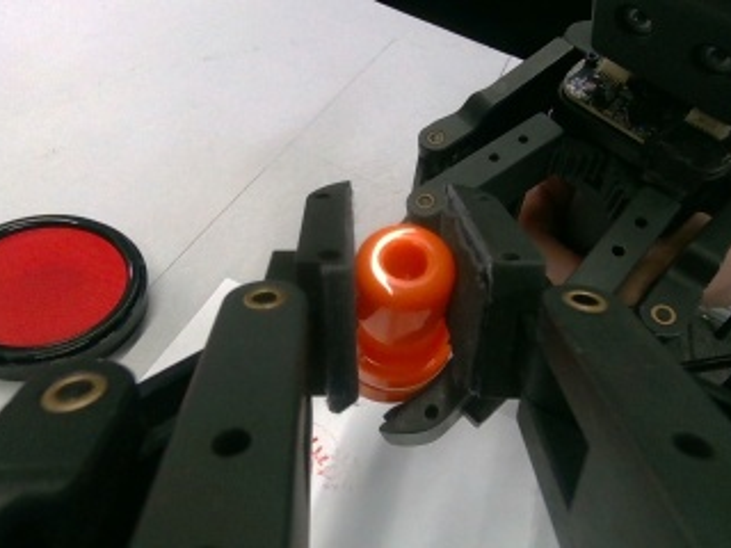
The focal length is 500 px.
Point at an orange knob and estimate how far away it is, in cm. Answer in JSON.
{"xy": [405, 261], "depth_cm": 9.9}
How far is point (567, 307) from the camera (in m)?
0.073
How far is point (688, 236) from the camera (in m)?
0.127
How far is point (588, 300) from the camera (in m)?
0.076
